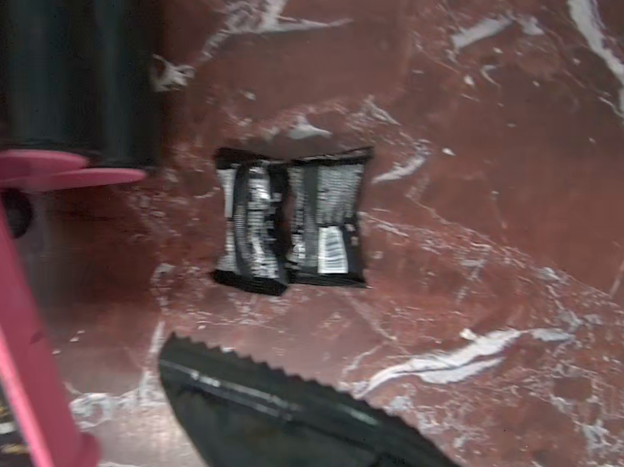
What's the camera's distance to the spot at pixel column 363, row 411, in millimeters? Close to 74 mm.
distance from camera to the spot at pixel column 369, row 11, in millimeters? That's 275 mm.
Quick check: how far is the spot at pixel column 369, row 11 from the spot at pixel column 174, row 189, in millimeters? roughly 159 mm
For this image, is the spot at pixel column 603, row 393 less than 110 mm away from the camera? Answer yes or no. No.
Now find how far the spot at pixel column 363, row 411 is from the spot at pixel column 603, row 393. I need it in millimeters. Straight line: 251 mm.
